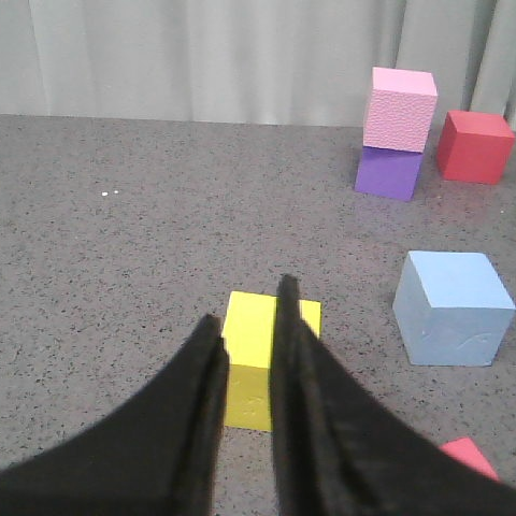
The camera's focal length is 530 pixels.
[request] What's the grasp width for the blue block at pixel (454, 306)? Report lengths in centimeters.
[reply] Approximately 9.2 centimeters.
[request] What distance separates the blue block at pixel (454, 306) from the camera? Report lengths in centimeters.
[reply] Close to 35.2 centimeters.
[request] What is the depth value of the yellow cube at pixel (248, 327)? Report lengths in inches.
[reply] Roughly 12.8 inches.
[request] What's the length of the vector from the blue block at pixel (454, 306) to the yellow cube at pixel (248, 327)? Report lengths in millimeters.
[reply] Around 139 millimeters.
